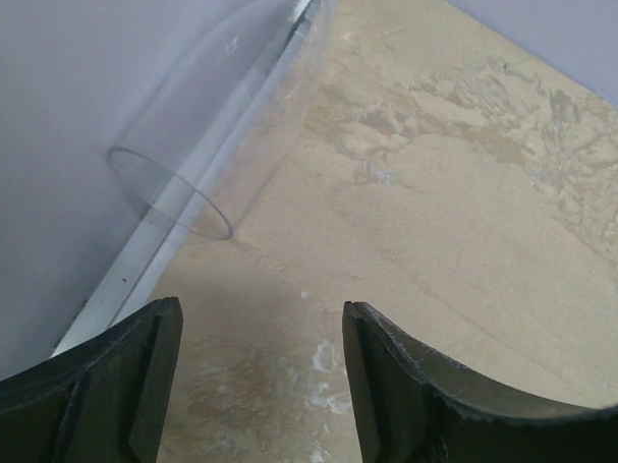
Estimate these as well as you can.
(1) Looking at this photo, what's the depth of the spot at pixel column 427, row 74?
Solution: It's 25.0 cm away.
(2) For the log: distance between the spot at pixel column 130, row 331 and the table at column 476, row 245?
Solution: The distance is about 17.6 cm.
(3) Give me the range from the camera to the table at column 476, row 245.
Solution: Depth: 22.4 cm.
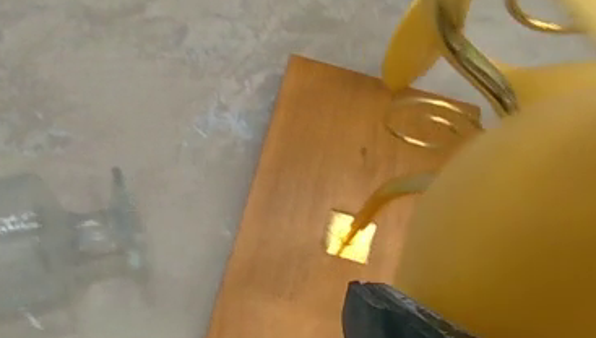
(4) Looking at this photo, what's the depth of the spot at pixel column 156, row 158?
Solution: It's 41.7 cm away.
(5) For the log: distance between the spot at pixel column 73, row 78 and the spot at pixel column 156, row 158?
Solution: The distance is about 7.8 cm.
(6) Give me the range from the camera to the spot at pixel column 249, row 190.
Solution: Depth: 41.9 cm.
